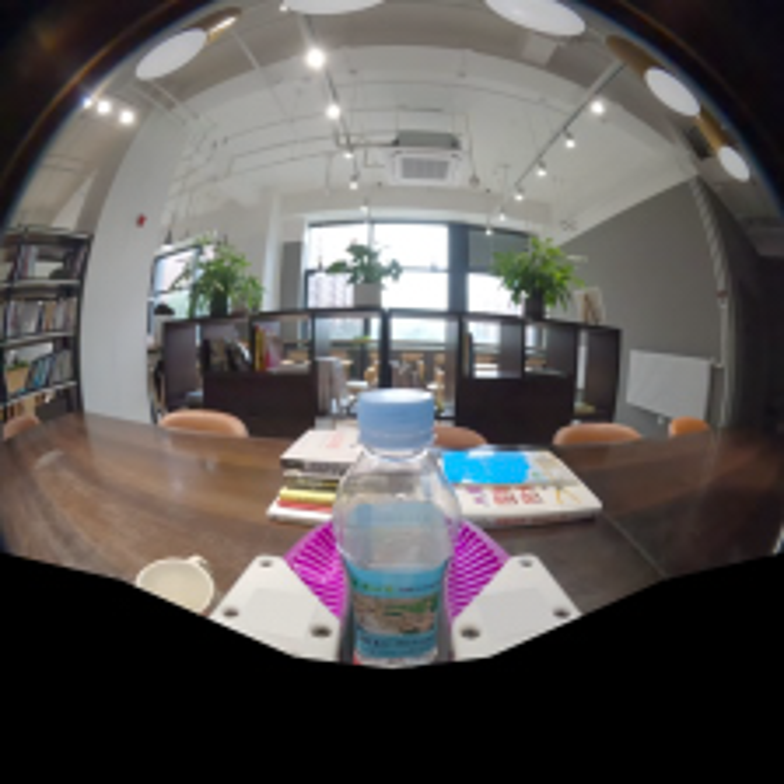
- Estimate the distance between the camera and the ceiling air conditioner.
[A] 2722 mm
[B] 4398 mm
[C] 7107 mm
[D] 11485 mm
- [A] 2722 mm
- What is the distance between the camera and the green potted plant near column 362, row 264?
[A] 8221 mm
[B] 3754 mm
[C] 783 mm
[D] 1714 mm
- [D] 1714 mm
